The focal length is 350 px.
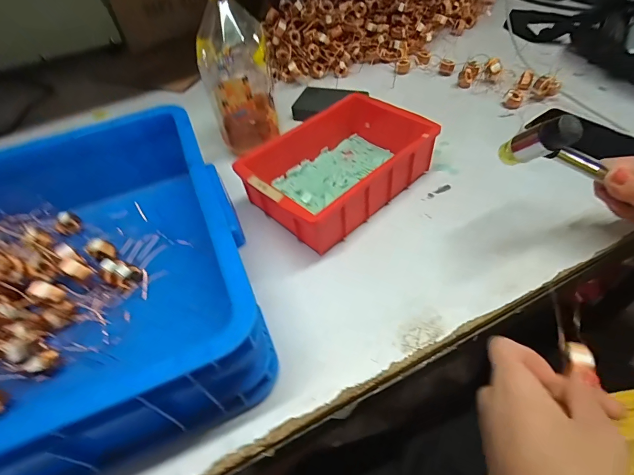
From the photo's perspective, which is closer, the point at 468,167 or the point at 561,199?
the point at 561,199

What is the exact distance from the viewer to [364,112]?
44.1cm

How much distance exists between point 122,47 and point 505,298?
2.796 feet

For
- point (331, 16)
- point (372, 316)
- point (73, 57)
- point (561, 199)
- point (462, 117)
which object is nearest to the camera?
point (372, 316)

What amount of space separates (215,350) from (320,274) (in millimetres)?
157

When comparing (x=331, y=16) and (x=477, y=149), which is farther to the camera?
(x=331, y=16)

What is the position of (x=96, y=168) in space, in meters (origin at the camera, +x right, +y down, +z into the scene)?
(-0.251, -0.078, 0.399)

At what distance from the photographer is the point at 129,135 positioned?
392mm

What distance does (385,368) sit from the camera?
28.2cm

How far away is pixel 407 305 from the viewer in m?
0.317

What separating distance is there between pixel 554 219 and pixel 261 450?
13.88 inches

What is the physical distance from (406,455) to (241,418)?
246mm

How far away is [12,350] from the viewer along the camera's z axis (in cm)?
26.6

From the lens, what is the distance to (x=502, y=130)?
0.473 meters

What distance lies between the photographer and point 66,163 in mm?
390

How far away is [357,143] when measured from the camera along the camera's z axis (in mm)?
468

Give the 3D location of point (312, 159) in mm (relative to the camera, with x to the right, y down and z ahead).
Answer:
(-6, -104, 466)

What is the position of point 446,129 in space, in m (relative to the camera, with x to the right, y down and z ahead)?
(0.176, -0.148, 0.477)

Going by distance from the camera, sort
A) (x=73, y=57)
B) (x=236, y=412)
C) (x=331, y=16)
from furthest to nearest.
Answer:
(x=73, y=57)
(x=331, y=16)
(x=236, y=412)

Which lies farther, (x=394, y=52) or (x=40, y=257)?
(x=394, y=52)

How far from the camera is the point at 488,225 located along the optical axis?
374 millimetres

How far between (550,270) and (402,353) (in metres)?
0.166

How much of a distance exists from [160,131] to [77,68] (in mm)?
490
